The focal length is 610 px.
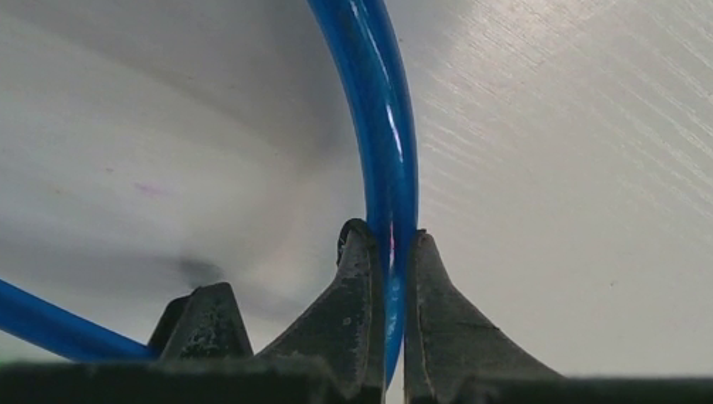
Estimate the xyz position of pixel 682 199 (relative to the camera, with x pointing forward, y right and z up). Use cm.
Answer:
(15.6, 8.7, 0.1)

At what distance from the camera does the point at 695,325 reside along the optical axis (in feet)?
0.712

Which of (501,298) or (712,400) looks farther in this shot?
(501,298)

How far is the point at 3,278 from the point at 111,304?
3.9 cm

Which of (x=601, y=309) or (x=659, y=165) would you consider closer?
(x=659, y=165)

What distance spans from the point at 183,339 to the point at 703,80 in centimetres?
16.2

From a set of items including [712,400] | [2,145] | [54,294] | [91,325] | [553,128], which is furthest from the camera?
[54,294]

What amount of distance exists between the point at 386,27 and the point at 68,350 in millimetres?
152

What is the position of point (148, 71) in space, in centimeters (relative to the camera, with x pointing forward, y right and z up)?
(13.8, -4.6, 2.9)

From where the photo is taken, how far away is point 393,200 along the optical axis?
12.9cm

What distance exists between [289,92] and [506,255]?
9.0 cm

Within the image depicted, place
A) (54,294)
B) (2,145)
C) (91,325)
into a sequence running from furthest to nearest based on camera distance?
(54,294) > (91,325) > (2,145)

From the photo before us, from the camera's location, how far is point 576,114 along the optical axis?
13.4 cm

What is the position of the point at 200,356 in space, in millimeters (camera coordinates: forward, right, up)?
(196, -48, -48)

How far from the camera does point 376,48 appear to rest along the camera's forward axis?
10.7 cm

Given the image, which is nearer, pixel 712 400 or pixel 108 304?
pixel 712 400

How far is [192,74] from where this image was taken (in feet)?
0.450

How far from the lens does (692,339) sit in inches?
8.92

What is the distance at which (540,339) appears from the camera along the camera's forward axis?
0.240 m

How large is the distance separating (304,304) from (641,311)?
12.2 centimetres

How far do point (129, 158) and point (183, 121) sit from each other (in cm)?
2.5

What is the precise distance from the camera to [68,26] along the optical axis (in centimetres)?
12.9

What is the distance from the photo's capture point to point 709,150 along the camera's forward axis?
140 mm
